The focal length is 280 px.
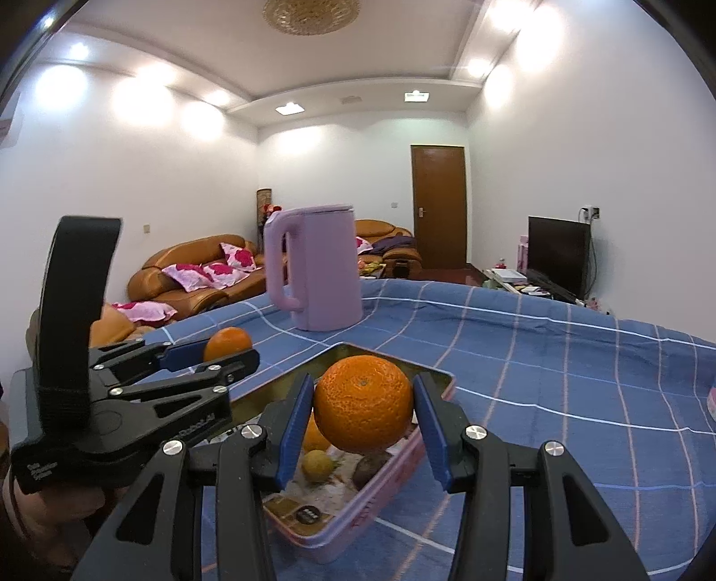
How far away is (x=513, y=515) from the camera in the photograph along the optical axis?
134 millimetres

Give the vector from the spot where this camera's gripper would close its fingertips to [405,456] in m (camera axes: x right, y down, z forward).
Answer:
(0.029, 0.067, 0.039)

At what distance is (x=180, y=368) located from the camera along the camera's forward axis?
6.42 inches

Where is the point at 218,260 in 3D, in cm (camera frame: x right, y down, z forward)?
(-167.5, -54.9, 289.8)

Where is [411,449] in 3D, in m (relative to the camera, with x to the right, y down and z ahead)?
(0.036, 0.101, 0.175)

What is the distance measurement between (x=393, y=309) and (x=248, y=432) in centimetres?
45.1

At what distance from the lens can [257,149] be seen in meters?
4.037

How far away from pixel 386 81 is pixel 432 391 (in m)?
3.942

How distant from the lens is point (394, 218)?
165.08 inches

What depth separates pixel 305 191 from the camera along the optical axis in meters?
4.196

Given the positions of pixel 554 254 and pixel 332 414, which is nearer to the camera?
pixel 332 414

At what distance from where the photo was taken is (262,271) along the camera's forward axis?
2924 mm

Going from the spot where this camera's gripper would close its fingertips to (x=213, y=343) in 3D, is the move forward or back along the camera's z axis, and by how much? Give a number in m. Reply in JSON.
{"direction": "forward", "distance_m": 0.046}

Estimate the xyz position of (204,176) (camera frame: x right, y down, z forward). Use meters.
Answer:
(-2.050, -1.717, 2.886)

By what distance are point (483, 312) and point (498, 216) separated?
305.5cm

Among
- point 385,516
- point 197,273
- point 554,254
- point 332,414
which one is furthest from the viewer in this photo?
point 197,273

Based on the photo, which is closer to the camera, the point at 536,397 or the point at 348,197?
the point at 536,397

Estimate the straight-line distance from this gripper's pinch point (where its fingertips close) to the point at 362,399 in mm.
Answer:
25

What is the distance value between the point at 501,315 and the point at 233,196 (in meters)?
4.180

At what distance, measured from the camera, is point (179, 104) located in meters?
2.076

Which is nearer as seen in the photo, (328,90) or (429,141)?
(328,90)

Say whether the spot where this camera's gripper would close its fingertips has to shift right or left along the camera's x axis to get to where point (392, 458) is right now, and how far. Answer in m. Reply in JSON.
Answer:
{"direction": "right", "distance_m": 0.020}

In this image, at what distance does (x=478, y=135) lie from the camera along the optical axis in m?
3.114

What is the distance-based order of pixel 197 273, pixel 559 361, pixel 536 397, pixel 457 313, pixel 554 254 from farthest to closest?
pixel 197 273, pixel 554 254, pixel 457 313, pixel 559 361, pixel 536 397

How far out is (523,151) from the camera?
6.355 ft

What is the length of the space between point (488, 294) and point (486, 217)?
11.380ft

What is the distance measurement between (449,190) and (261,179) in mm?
3174
